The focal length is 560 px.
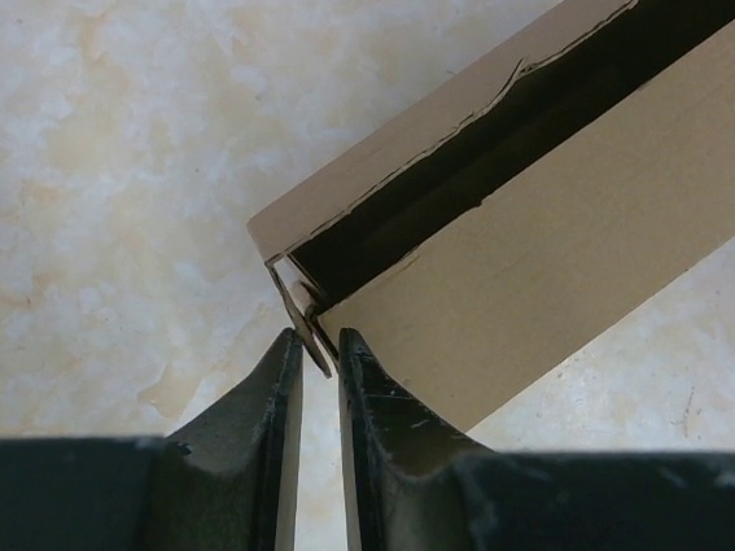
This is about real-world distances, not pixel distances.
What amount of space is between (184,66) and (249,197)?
9.9 cm

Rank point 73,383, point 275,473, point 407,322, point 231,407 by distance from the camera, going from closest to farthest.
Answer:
point 275,473 < point 231,407 < point 407,322 < point 73,383

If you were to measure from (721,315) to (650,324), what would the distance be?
1.87 inches

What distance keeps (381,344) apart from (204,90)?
0.263 metres

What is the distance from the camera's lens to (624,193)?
185 mm

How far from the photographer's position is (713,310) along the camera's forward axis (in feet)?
1.251

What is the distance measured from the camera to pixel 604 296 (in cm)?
18.5

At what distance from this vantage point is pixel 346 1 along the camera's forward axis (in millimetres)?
375

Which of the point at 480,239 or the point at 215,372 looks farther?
the point at 215,372

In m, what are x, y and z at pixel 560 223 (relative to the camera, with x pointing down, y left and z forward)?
(-0.016, -0.060, 0.182)

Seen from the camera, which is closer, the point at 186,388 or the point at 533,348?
the point at 533,348

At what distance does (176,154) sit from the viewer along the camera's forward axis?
1.174ft

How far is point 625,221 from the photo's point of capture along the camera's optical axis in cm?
18.5

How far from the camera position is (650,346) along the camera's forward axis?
37.6 centimetres

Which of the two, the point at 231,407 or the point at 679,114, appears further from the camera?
the point at 679,114

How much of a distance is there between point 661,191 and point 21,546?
198 millimetres

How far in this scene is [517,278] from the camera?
18.0cm

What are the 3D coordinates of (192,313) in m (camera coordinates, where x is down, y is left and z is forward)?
(0.024, 0.113, 0.352)

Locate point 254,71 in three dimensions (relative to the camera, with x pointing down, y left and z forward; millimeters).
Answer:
(-136, 76, 366)

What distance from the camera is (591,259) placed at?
0.184 meters

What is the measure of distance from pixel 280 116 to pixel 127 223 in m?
0.122

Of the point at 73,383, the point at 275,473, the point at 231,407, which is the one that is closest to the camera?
the point at 275,473

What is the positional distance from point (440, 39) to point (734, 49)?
219 mm
